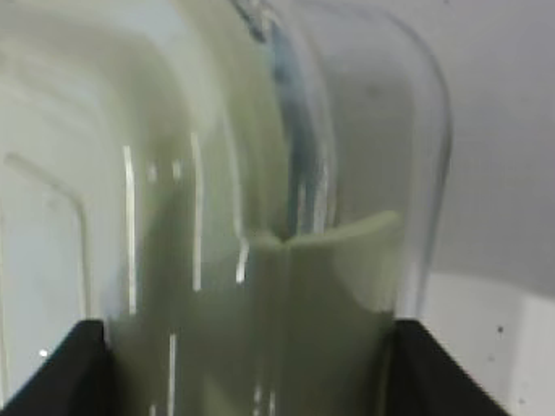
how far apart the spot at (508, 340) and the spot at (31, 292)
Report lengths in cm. 8.6 cm.
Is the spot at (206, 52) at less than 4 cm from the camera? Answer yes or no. No.
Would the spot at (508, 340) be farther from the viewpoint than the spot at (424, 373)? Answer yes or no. Yes.
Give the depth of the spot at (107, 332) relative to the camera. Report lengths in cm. 11.0 cm.
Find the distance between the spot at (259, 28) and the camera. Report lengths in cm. 9.6 cm.
